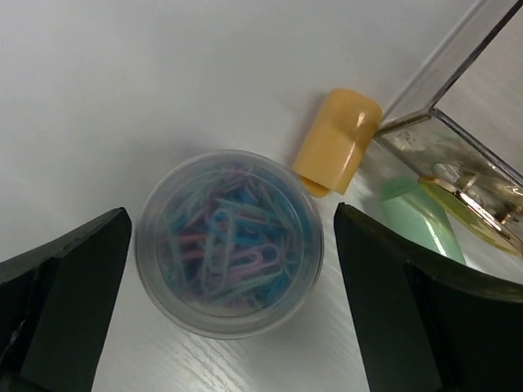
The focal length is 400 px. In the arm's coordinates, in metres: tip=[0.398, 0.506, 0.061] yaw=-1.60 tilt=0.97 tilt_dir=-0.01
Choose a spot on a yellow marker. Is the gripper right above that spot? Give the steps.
Yellow marker: pixel (348, 117)
Spot straight below the gripper: (231, 215)
Error right in the picture ~ 0.047 m
Error up in the picture ~ 0.038 m
Picture right, in the arm's axes = (cos(yaw), sin(yaw)) = (cos(-1.60), sin(-1.60)) = (-0.029, -1.000)
Picture up, in the arm's axes = (-sin(yaw), cos(yaw)) = (1.000, -0.029)
Move = error right * picture right + error up * picture up = 0.047 * (-0.029, -1.000) + 0.038 * (1.000, -0.029) = (0.037, -0.048) m
New position = tip + move = (0.398, 0.506) + (0.037, -0.048) = (0.435, 0.458) m
Length of the move = sqrt(0.037**2 + (-0.048)**2) = 0.061 m
Lined up (within 0.02 m)? 0.061 >= 0.02, so no
